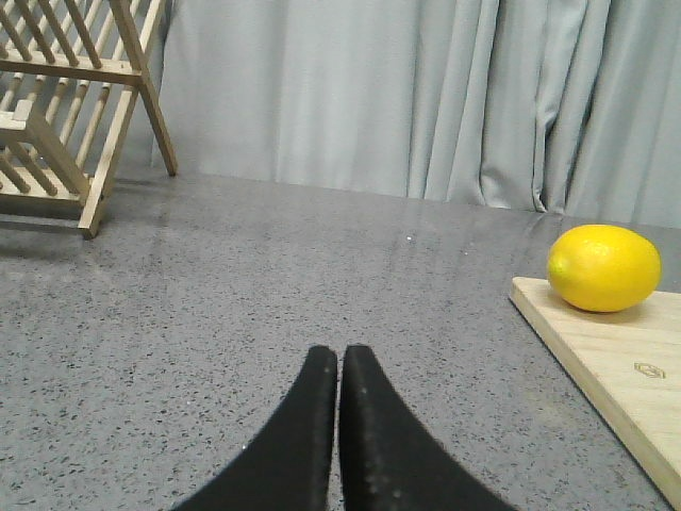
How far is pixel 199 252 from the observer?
1.556 feet

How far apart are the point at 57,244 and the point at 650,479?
0.456m

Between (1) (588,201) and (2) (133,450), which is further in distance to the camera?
(1) (588,201)

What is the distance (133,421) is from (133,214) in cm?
34.1

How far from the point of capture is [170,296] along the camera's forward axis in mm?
386

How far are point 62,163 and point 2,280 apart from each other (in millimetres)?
102

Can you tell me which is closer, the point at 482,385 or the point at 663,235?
the point at 482,385

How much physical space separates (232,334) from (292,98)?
490 mm

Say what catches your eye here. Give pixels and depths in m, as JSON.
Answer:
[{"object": "bare counter", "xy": [267, 277], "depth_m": 0.440}]

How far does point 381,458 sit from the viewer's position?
73 millimetres

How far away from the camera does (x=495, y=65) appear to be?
2.380ft

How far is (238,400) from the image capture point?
0.920ft

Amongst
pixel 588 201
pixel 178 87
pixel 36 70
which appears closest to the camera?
pixel 36 70

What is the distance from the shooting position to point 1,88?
55.5cm

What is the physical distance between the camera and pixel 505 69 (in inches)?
28.31

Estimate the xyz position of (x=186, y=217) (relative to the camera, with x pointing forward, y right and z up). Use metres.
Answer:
(0.566, -0.166, 0.018)

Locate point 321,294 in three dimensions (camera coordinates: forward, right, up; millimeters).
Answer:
(420, -16, -48)

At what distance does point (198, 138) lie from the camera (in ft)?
2.475
